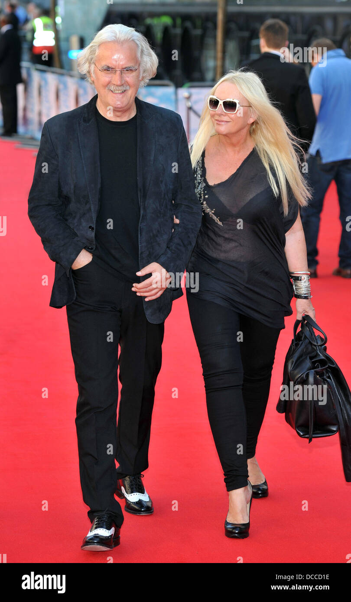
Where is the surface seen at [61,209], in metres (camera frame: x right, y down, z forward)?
(-0.44, -0.36, 3.30)

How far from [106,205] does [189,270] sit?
1.90 ft

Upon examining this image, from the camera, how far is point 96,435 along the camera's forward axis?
3.29 meters

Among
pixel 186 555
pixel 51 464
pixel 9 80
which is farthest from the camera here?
pixel 9 80

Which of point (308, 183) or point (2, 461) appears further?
point (308, 183)

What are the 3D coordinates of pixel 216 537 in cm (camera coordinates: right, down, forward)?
(16, 95, 341)

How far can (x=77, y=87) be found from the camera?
46.5 feet

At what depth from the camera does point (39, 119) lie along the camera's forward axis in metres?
16.2

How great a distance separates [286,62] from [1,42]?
10066 millimetres

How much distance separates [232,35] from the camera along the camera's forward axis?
750 inches

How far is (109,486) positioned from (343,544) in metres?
0.95

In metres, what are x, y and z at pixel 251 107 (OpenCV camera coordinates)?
(0.31, -0.80, 3.50)

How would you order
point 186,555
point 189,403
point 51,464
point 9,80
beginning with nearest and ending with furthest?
point 186,555 → point 51,464 → point 189,403 → point 9,80

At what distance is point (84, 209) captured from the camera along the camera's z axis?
10.5ft

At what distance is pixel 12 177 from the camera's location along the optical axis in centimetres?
1287

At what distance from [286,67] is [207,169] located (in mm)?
3624

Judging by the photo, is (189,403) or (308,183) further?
(308,183)

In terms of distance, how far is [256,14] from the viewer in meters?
19.0

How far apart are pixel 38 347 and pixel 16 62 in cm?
1130

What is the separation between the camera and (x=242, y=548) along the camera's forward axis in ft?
10.9

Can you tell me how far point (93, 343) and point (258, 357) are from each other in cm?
77

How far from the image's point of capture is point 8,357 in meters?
5.61
